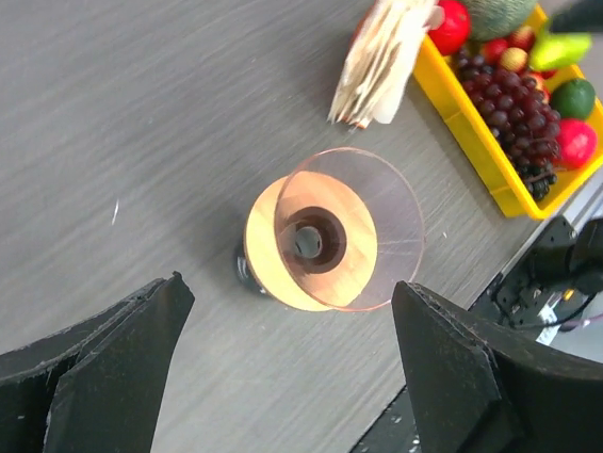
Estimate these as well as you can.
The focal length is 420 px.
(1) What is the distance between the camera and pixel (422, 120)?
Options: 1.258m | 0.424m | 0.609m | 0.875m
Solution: 0.609m
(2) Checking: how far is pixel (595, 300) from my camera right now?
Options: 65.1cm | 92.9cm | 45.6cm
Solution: 65.1cm
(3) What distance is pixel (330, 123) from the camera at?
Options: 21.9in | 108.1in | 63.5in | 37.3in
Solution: 21.9in
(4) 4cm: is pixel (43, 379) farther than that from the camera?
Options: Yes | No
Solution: Yes
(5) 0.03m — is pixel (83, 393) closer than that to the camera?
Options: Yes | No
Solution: No
